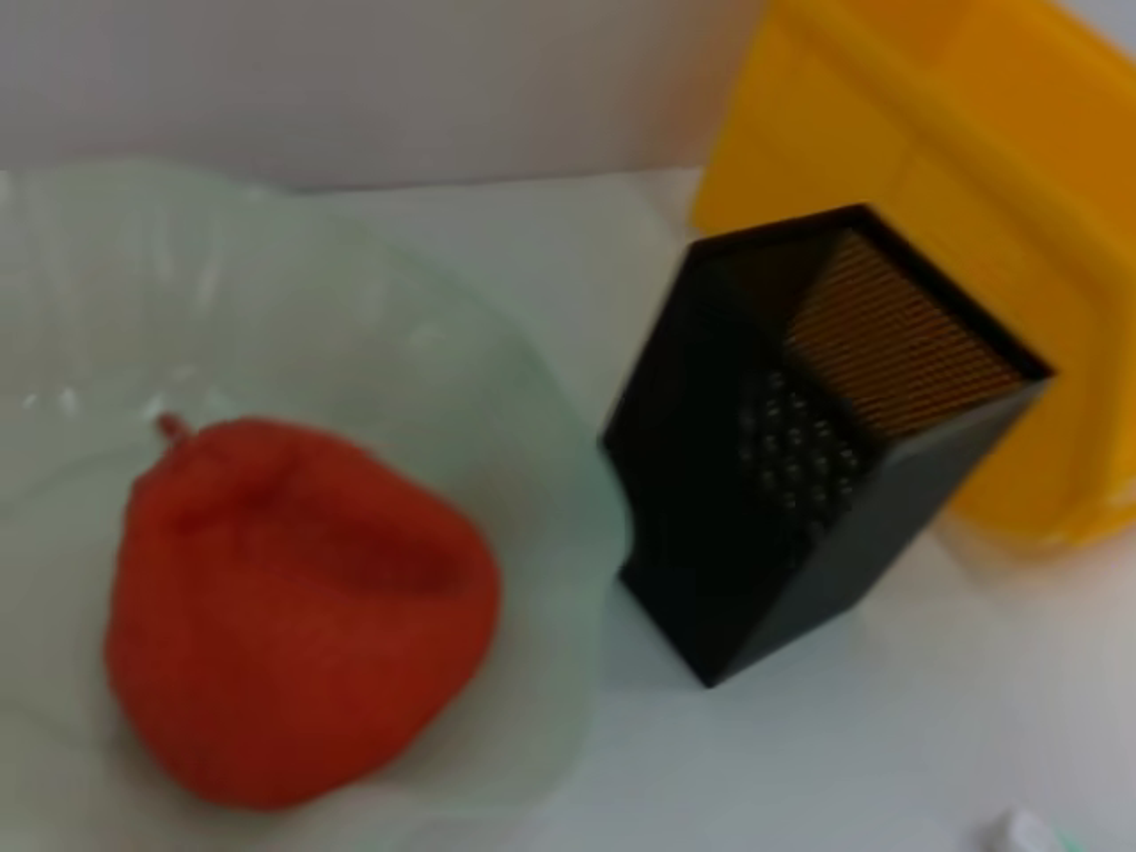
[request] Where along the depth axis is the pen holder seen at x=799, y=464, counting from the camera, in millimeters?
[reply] 252 mm.
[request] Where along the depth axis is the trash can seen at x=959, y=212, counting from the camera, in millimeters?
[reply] 345 mm.
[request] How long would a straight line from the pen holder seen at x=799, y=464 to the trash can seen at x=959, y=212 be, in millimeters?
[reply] 139 mm.
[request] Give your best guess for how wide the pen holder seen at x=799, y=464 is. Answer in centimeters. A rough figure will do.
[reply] 12 cm.
